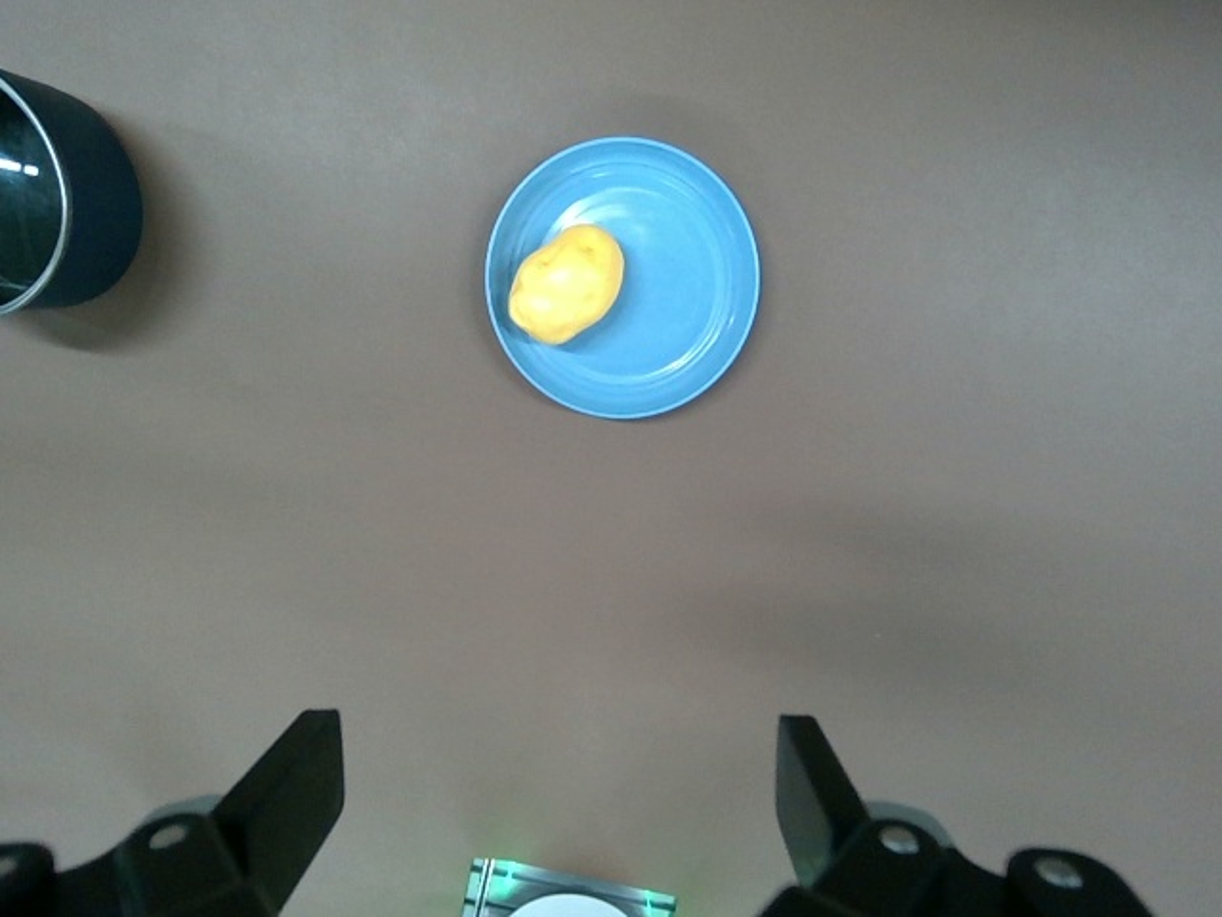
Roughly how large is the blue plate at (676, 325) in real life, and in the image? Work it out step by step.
Physical size ≈ 19.9 cm
Edge pixels: (524, 375), (720, 179)
Apparent size = √((720 - 524)² + (375 - 179)²) = 277 px
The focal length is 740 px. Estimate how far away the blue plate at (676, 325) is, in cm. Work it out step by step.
Distance = focal length × physical size / apparent size = 740 × 19.9 / 277 = 53.2 cm
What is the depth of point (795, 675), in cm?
62.5
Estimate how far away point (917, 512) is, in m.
0.59
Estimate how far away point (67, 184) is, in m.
0.47
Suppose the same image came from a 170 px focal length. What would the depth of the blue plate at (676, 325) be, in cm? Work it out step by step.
Distance = focal length × physical size / apparent size = 170 × 19.9 / 277 = 12.2 cm
